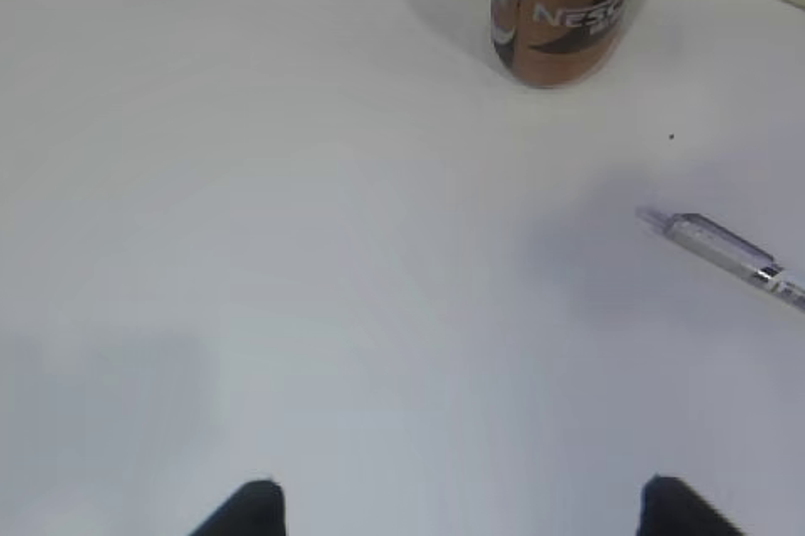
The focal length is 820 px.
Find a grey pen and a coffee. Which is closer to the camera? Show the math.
Grey pen: pixel (799, 296), depth ≈ 36.1 cm
Coffee: pixel (567, 9), depth ≈ 32.0 cm
Compare the depths: 32.0 < 36.1
Closer to the camera: coffee
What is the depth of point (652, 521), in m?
0.111
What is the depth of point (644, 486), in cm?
34.9
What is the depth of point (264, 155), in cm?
37.8
